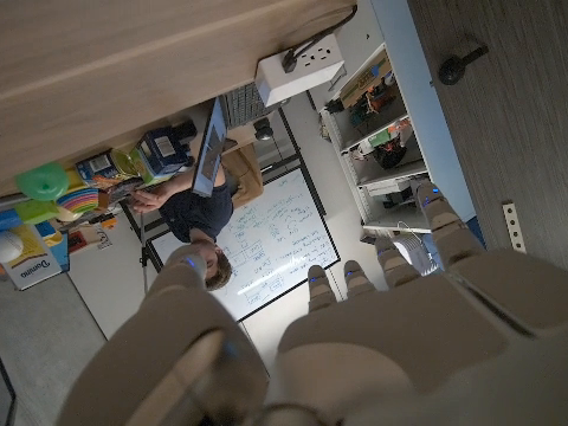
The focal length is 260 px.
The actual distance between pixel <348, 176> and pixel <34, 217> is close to 1.96 m.
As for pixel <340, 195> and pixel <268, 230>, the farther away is pixel <340, 195>.
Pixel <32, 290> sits 1.68 m from the camera.
